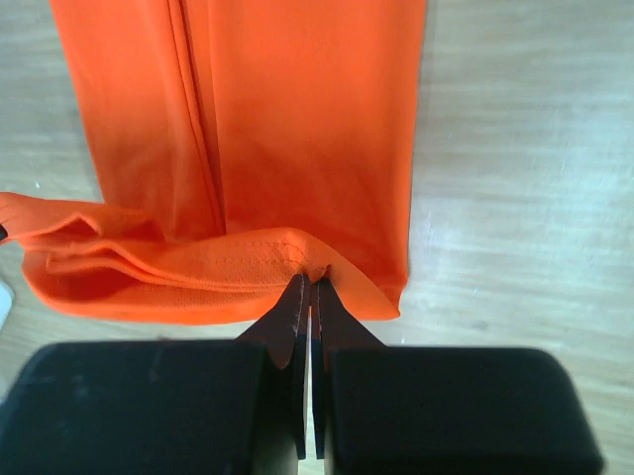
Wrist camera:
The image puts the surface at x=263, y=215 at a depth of 242 mm.
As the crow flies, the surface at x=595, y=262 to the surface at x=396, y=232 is 101 mm.
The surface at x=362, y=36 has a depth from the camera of 184 mm.
